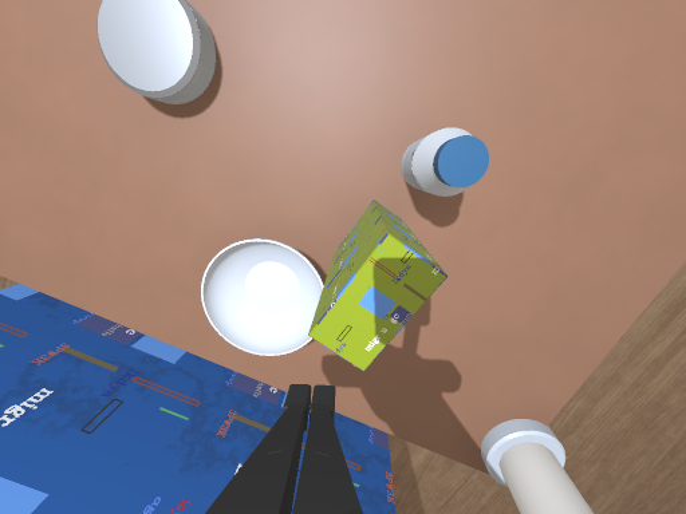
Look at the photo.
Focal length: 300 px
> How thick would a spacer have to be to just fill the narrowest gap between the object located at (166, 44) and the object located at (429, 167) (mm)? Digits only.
186
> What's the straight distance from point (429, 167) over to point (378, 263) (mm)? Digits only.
93
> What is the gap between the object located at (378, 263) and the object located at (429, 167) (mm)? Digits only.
31
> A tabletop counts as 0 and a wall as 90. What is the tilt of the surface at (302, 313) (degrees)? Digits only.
34
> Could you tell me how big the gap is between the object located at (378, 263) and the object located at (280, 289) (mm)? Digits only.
16
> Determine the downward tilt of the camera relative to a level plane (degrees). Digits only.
73
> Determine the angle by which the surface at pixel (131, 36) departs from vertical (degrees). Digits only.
90
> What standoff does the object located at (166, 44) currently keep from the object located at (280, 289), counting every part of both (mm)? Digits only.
133
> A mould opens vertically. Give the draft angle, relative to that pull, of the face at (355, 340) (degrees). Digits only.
90
